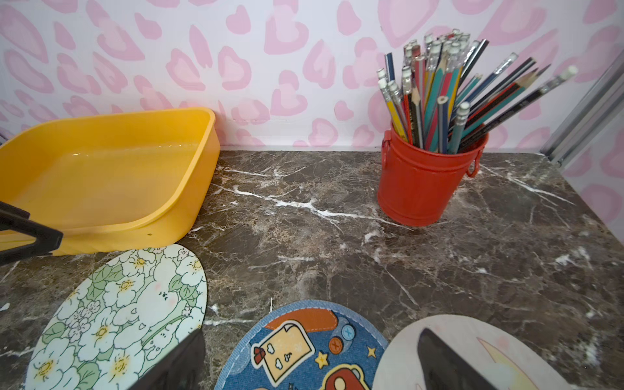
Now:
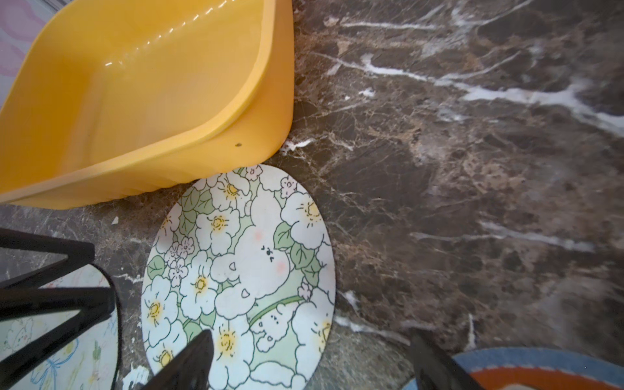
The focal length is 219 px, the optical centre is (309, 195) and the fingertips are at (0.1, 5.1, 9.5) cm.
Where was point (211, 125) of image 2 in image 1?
[132, 224]
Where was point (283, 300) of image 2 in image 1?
[171, 321]
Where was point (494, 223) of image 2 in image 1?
[283, 255]
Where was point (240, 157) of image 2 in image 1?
[151, 241]
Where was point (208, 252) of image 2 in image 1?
[113, 307]
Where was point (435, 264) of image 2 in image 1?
[258, 279]
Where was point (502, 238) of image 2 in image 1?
[285, 261]
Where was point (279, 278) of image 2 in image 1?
[170, 308]
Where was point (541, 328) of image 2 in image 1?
[296, 294]
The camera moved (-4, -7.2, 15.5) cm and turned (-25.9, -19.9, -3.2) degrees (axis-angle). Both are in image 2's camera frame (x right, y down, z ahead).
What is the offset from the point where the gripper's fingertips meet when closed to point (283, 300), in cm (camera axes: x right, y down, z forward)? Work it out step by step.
In image 1: (171, 321)
Lens distortion: small
Corrected for the turn = (171, 321) rotated by (25.9, 19.9, 3.2) degrees = (269, 198)
Disparity in y = 198 - 300 = -102 px
Pixels from centre = 198 - 195 = 3 px
Depth = (focal length * move down - pixels from centre * move ahead) / disparity = (219 * (-7.2) - 3 * 15.5) / (-102) = (-1576.8 - 46.5) / (-102) = -1623.3 / (-102) = 15.9 cm
Right of the camera ≈ -1.9 cm
Down from the camera ≈ 7.2 cm
Offset = (right, down, depth) - fingertips = (-1.9, 7.2, 15.9) - (0.1, 5.1, 9.5) = (-2.0, 2.1, 6.4) cm
Between the fingers? no
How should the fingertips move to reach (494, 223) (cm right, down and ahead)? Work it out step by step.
In image 1: (283, 255)
Lens distortion: small
Corrected for the turn = (283, 255) rotated by (25.9, 19.9, 3.2) degrees = (361, 154)
Disparity in x = 361 - 494 = -133 px
Pixels from centre = 361 - 309 = 52 px
Depth = (focal length * move right - pixels from centre * move ahead) / disparity = (219 * (-4) - 52 * 15.5) / (-133) = (-876 - 806) / (-133) = -1682 / (-133) = 12.6 cm
Right of the camera = (x - centre x) * depth / focal length = (494 - 309) * 12.6 / 219 = 10.6 cm
Down from the camera = (y - centre y) * depth / focal length = (223 - 195) * 12.6 / 219 = 1.6 cm
Offset = (right, down, depth) - fingertips = (10.6, 1.6, 12.6) - (0.1, 5.1, 9.5) = (10.5, -3.5, 3.1) cm
Between the fingers? no
